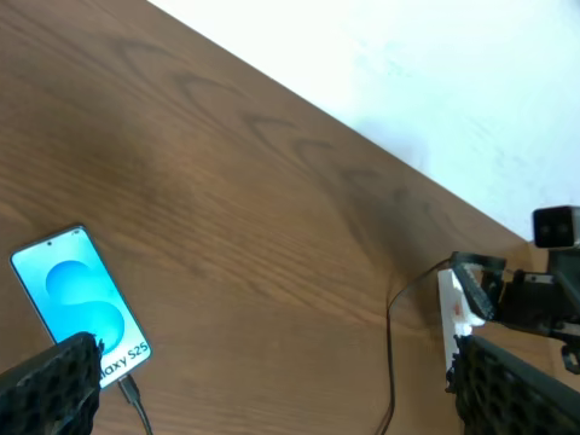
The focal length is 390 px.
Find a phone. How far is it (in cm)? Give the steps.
Pixel: (76, 297)
Edge pixels: (44, 240), (120, 376)
Size in the image = sqrt((120 - 44)^2 + (376 - 240)^2) = 156 px
Real size ≈ 14.3 cm
Depth = focal length * real size / size in the image = 390 * 14.3 / 156 = 35.8 cm
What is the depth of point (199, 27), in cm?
56.2
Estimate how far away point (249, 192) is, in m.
0.533
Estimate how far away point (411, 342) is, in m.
0.638
